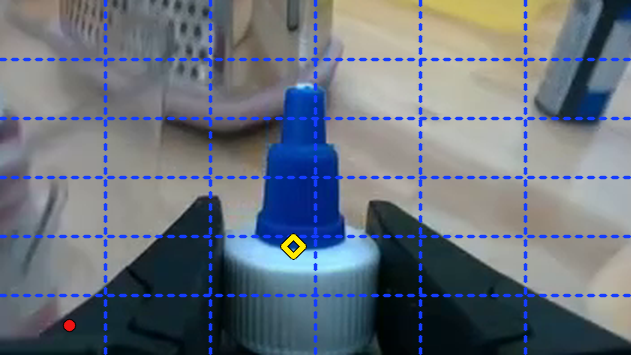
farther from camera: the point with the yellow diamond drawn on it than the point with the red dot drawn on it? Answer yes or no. yes
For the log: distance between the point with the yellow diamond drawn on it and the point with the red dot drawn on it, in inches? 1.5 in
